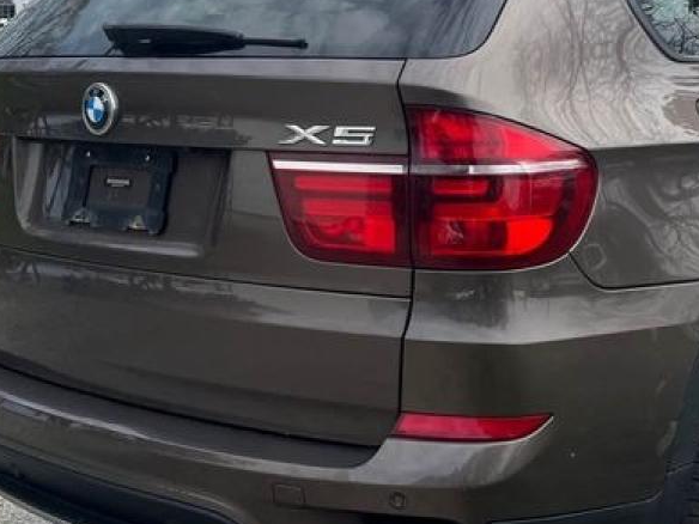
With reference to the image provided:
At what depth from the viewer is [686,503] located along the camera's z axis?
241cm

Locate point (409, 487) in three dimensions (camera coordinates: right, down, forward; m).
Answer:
(0.11, 0.38, 2.23)

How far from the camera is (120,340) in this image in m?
2.62

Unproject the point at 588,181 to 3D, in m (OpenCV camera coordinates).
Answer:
(0.43, -0.14, 2.24)

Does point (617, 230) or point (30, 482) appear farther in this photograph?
point (30, 482)

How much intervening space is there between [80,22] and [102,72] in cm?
35

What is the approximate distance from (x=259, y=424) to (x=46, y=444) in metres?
0.55

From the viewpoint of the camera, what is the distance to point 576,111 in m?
2.27

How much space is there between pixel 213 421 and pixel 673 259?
3.02 ft

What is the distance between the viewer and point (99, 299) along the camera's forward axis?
8.69 feet

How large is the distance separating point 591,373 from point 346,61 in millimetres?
715

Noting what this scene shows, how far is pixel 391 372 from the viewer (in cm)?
225

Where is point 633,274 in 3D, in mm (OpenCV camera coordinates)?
(520, 25, 2305)

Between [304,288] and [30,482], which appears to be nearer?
[304,288]

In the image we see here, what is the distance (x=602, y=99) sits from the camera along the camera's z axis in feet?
7.59

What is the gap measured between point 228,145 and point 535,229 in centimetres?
61

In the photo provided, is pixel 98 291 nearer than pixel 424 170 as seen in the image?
No

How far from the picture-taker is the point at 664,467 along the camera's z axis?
2371 mm

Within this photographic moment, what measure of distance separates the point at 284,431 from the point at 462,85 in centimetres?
72

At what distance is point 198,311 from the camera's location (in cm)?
247

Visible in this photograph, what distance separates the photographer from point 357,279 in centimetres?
228
